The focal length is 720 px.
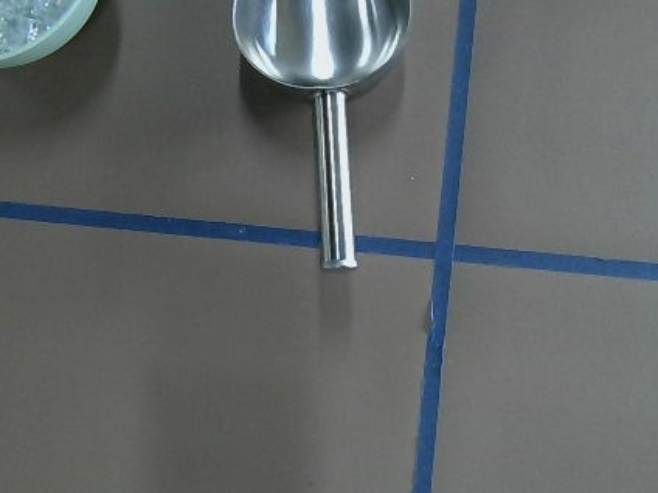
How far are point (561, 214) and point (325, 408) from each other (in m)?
0.17

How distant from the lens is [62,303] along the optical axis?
42.2 cm

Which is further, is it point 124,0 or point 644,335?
point 124,0

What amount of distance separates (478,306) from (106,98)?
252mm

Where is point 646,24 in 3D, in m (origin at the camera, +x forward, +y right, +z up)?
(0.417, 0.185, 0.130)

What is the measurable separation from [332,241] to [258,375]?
10.3cm

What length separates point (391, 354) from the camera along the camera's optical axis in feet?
1.35

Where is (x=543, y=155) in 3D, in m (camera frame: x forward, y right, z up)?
(0.415, 0.124, 0.052)

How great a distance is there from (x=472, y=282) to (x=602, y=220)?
82mm

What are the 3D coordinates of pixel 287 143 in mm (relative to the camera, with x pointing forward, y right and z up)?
(422, -24, 61)

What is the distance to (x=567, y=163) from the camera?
414mm

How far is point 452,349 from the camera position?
0.41 metres

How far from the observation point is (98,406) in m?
0.42

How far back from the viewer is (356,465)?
1.337 feet

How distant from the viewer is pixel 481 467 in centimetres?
40.4

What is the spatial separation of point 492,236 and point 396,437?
0.418ft

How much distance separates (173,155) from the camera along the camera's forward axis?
0.42m

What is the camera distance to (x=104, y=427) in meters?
0.42

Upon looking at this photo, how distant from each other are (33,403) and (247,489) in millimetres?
135
